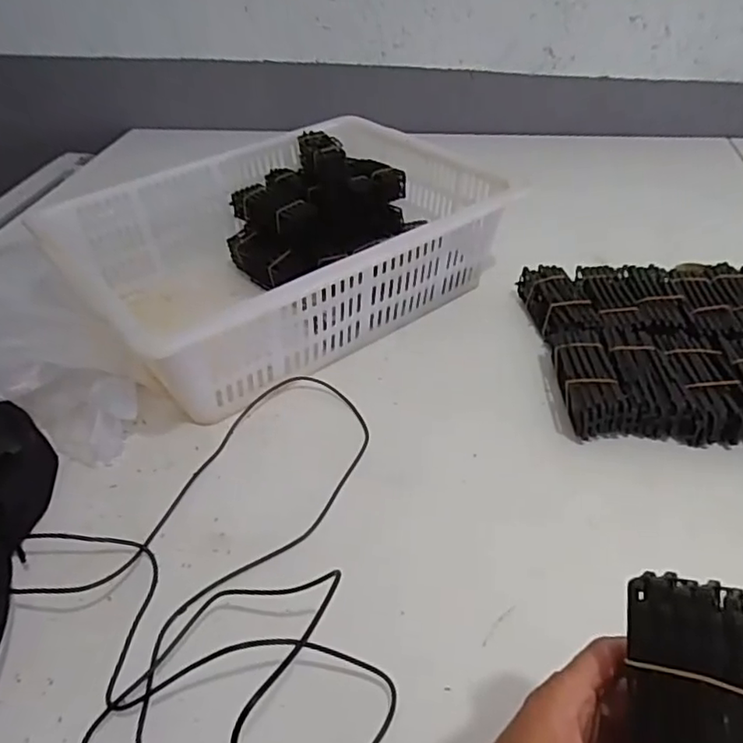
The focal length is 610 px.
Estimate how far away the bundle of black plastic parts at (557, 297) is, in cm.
72.1
